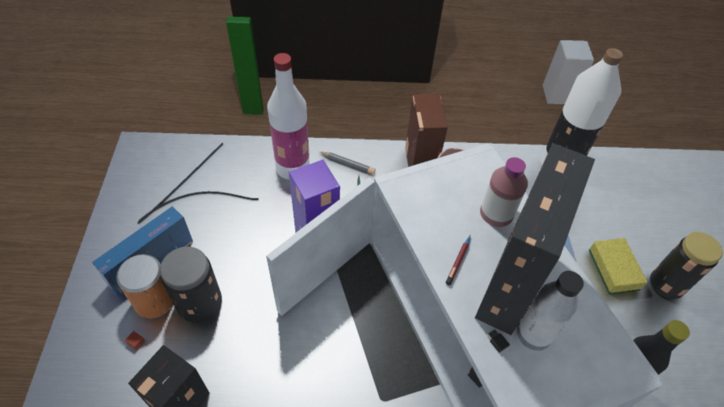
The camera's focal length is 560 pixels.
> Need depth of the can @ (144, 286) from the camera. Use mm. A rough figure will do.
941mm from the camera.
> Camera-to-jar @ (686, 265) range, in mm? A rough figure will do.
1000mm.
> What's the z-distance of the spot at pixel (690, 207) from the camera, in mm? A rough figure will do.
Around 1223mm.
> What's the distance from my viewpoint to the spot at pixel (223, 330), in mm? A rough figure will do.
Maybe 1016mm.
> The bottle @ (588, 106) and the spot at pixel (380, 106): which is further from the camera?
The farther one is the spot at pixel (380, 106).
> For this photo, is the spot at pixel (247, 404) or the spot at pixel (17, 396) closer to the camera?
The spot at pixel (247, 404) is closest.
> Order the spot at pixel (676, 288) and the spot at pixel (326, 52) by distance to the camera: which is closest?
The closer one is the spot at pixel (676, 288).
